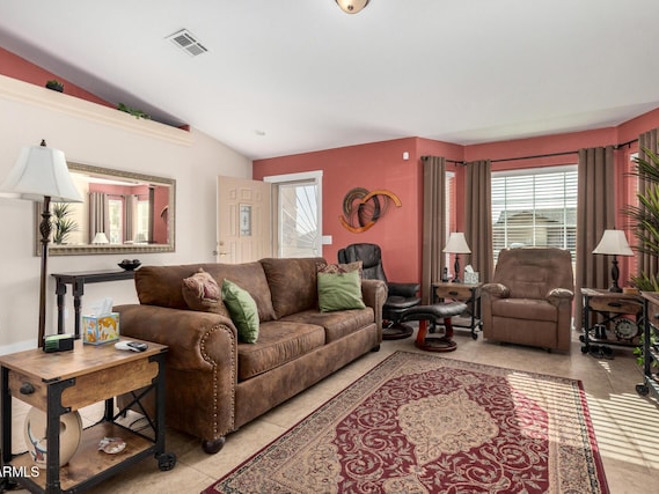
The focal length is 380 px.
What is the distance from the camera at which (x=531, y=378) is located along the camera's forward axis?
3.02 m

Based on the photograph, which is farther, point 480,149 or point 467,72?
point 480,149

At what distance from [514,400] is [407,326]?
198 centimetres

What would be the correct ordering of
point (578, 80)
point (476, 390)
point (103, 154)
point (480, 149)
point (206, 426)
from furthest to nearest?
point (480, 149) → point (103, 154) → point (578, 80) → point (476, 390) → point (206, 426)

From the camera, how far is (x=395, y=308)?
4144mm

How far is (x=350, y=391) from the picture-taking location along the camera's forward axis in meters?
2.75

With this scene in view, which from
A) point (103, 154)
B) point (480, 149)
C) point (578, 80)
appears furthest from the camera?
point (480, 149)

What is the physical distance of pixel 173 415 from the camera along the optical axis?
2.07 metres

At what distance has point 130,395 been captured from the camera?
2247 mm

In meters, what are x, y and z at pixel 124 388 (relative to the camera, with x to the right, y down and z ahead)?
(-0.89, 0.61, 1.66)

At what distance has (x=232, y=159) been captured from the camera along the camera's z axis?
19.4 ft

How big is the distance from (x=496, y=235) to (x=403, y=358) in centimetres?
267

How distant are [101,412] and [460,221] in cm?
461

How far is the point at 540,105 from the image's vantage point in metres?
3.90

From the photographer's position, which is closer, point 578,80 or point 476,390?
point 476,390

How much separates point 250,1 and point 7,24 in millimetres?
2415

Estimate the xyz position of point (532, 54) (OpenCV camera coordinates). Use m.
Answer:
(1.64, -1.56, 3.13)

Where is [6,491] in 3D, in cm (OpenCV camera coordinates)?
(-138, 105, 164)

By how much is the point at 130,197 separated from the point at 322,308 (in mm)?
2743

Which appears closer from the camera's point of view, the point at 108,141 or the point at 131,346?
the point at 131,346

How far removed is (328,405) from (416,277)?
110 inches

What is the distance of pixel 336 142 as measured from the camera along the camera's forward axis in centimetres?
539

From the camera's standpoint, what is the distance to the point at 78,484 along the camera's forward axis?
1.50m
